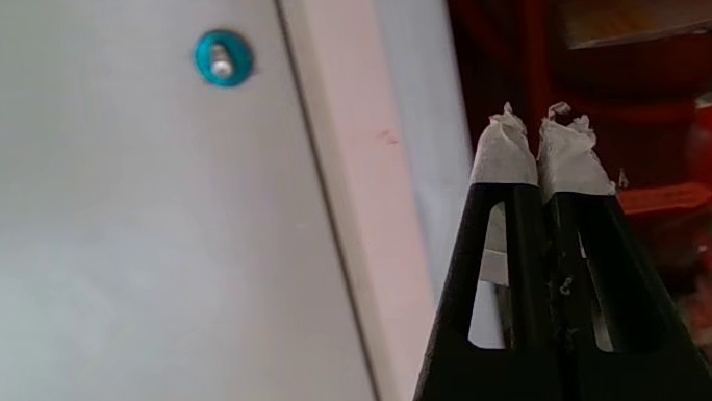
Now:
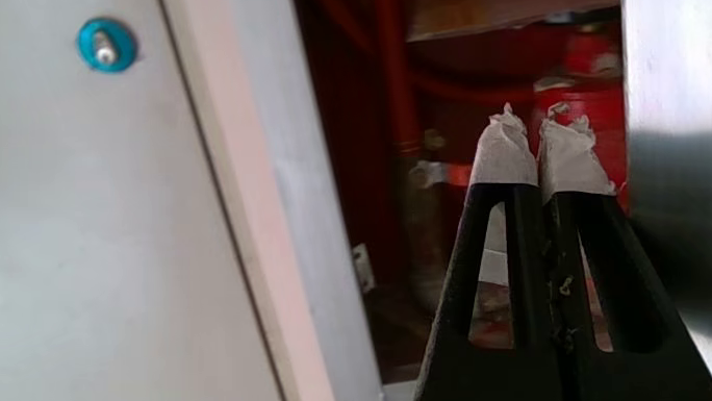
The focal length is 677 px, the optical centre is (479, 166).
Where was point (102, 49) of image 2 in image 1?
[219, 62]
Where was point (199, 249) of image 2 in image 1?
[306, 272]
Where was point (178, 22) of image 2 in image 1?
[296, 33]
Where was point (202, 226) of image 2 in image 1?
[311, 248]
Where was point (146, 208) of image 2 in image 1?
[254, 228]
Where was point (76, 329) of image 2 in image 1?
[179, 351]
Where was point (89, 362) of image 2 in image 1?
[190, 386]
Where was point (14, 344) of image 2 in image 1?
[118, 363]
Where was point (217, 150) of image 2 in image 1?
[329, 169]
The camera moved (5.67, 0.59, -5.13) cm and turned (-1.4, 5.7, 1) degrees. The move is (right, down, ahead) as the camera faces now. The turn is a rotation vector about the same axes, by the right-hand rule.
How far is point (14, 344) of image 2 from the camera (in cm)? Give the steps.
In image 1: (118, 363)
Lens distortion: small
With the camera's turn undone = (118, 363) rotated by (1.4, -5.7, -1) degrees = (33, 364)
Disparity in y = 364 - 344 = 20 px
Pixels from centre = 364 - 166 = 198 px
Depth = (focal length · move down - pixels from centre · move ahead) / disparity = (677 · 0.59 - 198 · (-5.13)) / 20 = (399.43 - (-1015.74)) / 20 = 1415.17 / 20 = 70.8 cm
